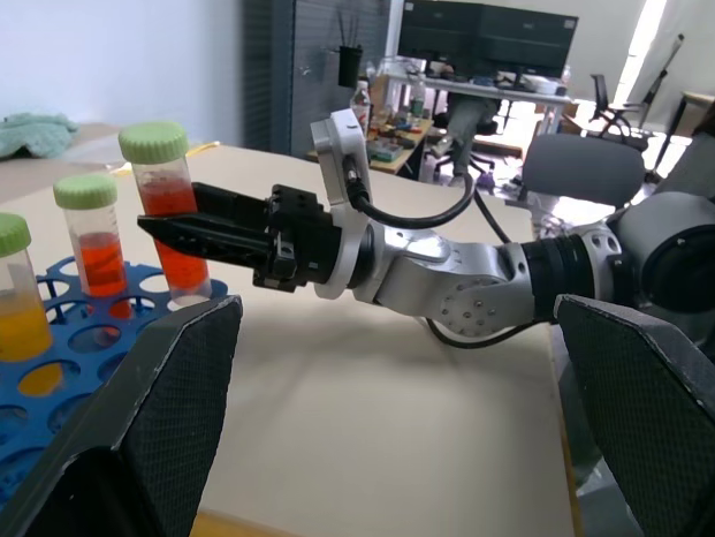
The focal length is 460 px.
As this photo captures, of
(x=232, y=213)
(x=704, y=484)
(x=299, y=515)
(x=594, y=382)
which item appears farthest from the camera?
(x=232, y=213)

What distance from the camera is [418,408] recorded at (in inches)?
11.78

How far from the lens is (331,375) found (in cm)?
32.0

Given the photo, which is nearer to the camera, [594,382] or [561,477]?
[594,382]

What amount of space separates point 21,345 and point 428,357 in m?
0.260

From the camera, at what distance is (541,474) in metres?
0.264

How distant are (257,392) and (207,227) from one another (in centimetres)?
11.3

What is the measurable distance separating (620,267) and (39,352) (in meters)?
0.357

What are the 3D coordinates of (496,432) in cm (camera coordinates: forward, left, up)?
(28.9, -8.9, -10.5)

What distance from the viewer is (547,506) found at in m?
0.245

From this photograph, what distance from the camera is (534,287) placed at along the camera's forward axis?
0.308 meters

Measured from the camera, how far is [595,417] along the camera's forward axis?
0.085 m

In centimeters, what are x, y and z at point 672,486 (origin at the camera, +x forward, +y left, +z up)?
(6.5, -4.6, -3.2)

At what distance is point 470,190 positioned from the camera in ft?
0.856

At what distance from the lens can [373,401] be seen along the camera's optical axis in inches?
11.86

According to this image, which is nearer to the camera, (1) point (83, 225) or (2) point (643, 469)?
(2) point (643, 469)

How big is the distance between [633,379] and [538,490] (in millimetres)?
216

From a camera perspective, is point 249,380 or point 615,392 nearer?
point 615,392

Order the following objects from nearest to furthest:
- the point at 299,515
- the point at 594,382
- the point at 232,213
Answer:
the point at 594,382, the point at 299,515, the point at 232,213

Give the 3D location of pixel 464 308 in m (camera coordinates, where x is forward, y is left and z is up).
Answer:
(0.311, -0.073, -0.027)

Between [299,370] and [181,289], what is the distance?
9.7cm

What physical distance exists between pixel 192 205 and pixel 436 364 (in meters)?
0.204

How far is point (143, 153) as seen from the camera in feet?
0.776
